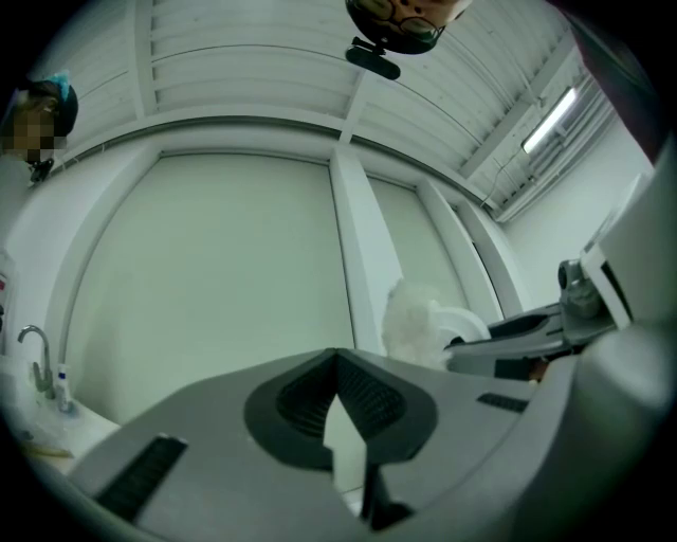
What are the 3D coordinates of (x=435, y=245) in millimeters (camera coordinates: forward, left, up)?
(1187, -784, 216)

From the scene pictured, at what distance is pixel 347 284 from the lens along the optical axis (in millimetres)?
804

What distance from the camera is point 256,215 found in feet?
2.900

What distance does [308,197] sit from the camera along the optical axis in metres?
1.043

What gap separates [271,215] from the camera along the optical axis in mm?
911

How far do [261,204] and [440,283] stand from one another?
131.2 centimetres

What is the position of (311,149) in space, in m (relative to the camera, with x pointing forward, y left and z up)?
(1.149, 0.237, 1.029)

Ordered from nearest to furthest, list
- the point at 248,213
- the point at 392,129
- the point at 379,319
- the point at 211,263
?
the point at 379,319 < the point at 211,263 < the point at 248,213 < the point at 392,129

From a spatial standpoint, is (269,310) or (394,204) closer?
(269,310)

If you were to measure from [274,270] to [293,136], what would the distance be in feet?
3.628

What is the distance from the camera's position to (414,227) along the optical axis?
1200mm

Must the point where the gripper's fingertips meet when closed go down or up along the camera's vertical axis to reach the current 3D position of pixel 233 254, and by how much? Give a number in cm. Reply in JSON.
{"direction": "up", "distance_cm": 14.2}

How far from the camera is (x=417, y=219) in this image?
126.9 cm

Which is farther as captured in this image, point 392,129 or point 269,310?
point 392,129

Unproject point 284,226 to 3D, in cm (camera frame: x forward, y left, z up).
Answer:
(89.6, 32.8, 26.8)

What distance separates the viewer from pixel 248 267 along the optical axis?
29.34 inches

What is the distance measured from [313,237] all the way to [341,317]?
0.468 m

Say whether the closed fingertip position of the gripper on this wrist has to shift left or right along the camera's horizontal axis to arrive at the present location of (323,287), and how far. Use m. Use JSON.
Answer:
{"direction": "left", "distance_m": 0.088}

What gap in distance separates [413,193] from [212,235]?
1768 mm

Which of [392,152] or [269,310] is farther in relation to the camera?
[392,152]

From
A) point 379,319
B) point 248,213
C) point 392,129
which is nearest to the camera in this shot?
point 379,319

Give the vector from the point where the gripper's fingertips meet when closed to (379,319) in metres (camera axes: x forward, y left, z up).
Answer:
(0.464, -0.140, -0.126)

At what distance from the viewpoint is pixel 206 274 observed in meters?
0.661

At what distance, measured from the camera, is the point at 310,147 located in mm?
1132

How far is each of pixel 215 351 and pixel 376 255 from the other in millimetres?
834

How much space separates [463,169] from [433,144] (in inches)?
25.98

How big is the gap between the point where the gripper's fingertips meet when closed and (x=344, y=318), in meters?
0.638
